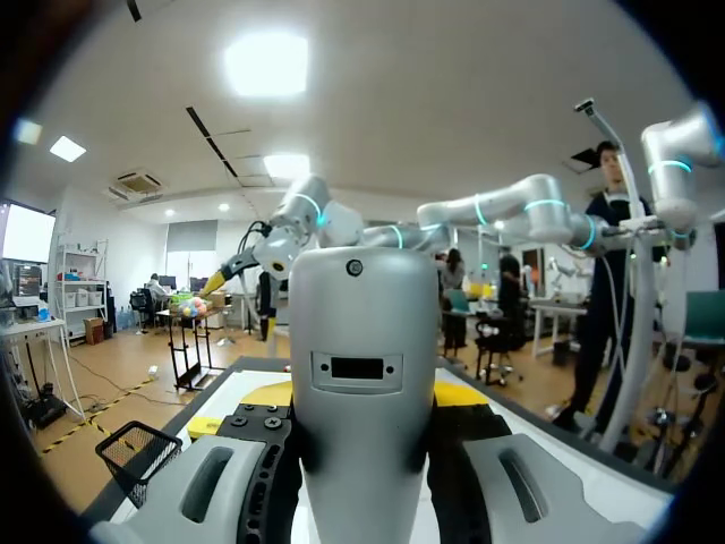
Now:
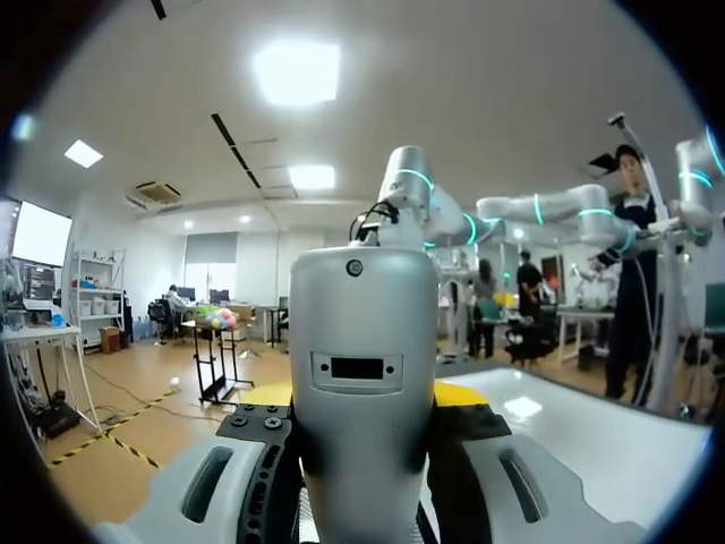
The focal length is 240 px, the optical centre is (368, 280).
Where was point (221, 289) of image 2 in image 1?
[201, 277]
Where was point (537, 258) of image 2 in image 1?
[518, 251]
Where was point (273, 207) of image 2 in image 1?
[250, 195]
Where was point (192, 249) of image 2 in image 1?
[173, 238]
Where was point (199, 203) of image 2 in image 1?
[179, 192]
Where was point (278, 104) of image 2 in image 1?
[249, 96]
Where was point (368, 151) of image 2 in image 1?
[341, 140]
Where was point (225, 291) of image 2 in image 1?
[205, 279]
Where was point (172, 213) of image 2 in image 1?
[153, 202]
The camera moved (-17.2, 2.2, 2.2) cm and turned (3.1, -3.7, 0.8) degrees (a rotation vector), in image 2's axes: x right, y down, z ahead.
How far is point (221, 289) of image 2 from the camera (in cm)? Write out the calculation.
In image 1: (201, 277)
Lens distortion: too large to triangulate
Depth by eye ≈ 446.3 cm
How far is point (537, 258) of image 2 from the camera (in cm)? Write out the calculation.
In image 1: (518, 251)
Lens distortion: too large to triangulate
Depth by eye ≈ 425.9 cm
